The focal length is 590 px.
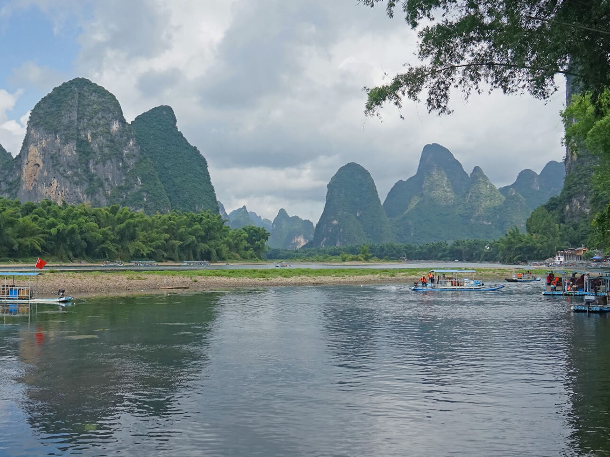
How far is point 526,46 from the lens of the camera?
1392cm

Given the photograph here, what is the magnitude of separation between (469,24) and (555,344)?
10988mm

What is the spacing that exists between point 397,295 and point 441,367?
28.1 meters

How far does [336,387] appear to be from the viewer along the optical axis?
44.0 feet

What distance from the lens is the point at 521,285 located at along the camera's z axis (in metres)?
55.4

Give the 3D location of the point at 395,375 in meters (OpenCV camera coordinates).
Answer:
(2.23, 3.65, 14.76)

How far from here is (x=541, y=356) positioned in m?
17.8

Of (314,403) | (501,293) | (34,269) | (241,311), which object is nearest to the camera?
(314,403)

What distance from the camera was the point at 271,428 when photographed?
10.1 metres

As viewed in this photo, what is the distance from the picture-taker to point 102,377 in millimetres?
13744

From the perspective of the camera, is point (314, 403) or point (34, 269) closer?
point (314, 403)

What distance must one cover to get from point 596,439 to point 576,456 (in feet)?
3.44

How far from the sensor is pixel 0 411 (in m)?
10.7

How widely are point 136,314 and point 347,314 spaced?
412 inches

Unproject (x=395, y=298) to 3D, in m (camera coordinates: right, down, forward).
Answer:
(6.22, 4.85, 41.42)

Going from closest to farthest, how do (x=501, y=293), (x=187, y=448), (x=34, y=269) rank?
1. (x=187, y=448)
2. (x=501, y=293)
3. (x=34, y=269)

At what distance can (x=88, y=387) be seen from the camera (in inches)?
497

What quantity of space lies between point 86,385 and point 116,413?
2.59 meters

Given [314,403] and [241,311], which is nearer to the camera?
[314,403]

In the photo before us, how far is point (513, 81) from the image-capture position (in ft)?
51.5

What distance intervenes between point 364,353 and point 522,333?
25.8 feet

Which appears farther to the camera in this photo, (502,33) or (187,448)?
(502,33)

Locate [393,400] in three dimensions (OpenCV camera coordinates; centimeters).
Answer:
(179, 352, 1218)
